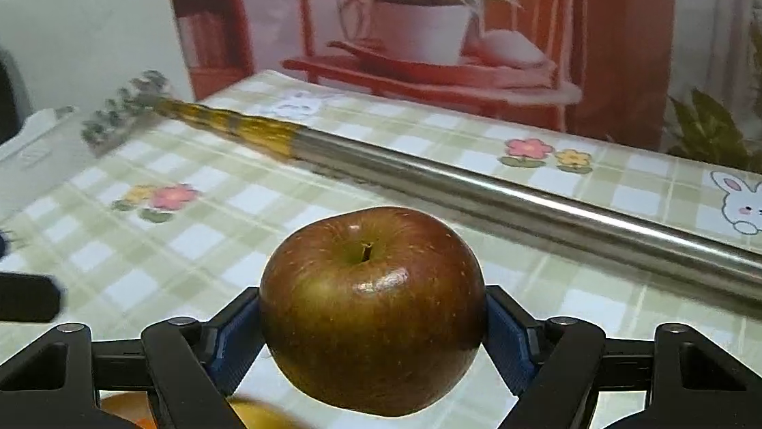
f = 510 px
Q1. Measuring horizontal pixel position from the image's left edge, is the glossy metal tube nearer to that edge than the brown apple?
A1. no

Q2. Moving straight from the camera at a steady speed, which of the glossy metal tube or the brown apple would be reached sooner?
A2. the brown apple

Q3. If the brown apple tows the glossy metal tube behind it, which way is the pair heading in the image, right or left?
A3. left

